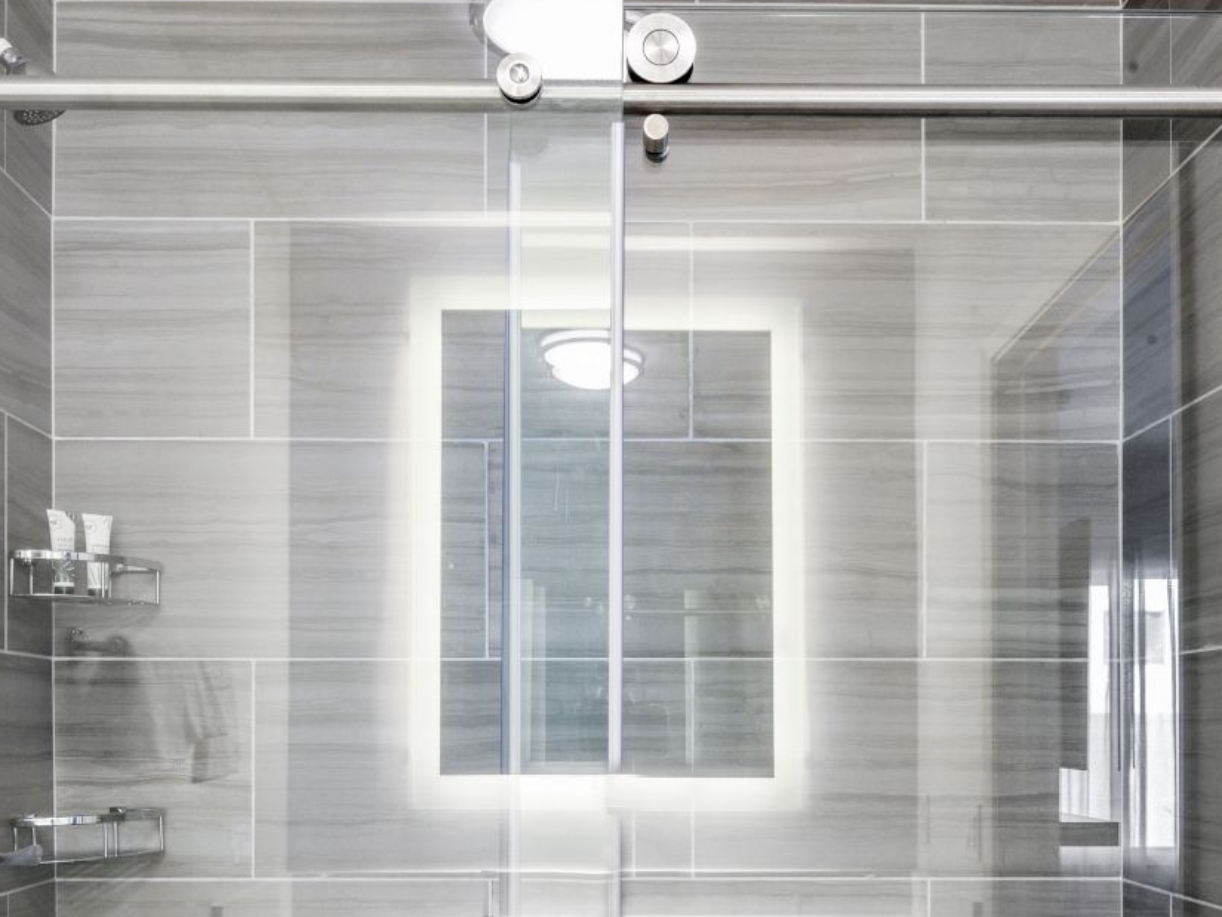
Going straight from the spot at pixel 1013,191 to the marble-look tile @ 270,138 covers 1.04m.
Along the camera's viewing axis, the marble-look tile @ 270,138 is 1.85m out.
From the look of it, the spot at pixel 1002,797 is 1.98m from the camera.
The spot at pixel 1013,191 lies at roughly 1.98m from the camera.
In this image, the depth of the spot at pixel 15,525 is roughly 1.80m.
The spot at pixel 15,525 and the spot at pixel 57,211 sit about 0.42m from each other.
Seen from the camera, the spot at pixel 57,211 lies at a depth of 1.83m.
